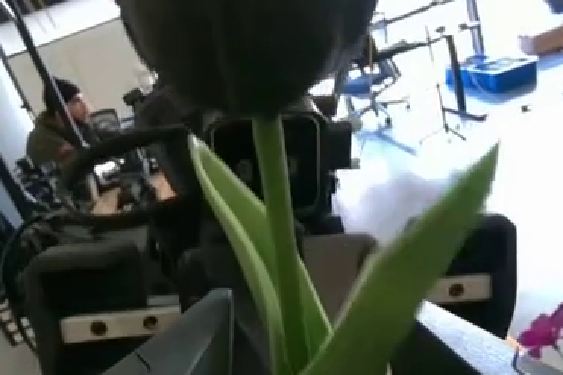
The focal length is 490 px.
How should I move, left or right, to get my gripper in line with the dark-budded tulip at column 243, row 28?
left
